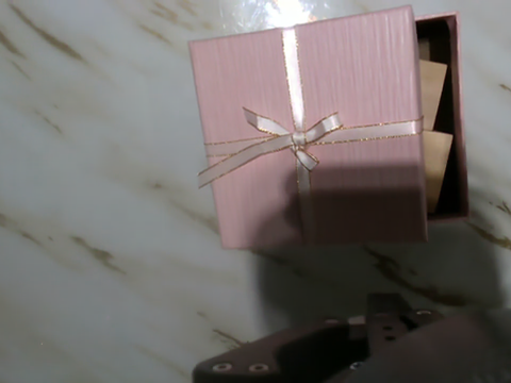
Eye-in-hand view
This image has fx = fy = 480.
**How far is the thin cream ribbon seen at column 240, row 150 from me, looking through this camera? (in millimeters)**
Roughly 335 millimeters from the viewpoint.

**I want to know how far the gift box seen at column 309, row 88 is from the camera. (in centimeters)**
Depth: 31.6 centimeters.

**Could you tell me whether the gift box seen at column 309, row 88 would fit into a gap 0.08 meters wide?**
nope

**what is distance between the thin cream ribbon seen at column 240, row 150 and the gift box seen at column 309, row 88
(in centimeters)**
approx 6.5 centimeters

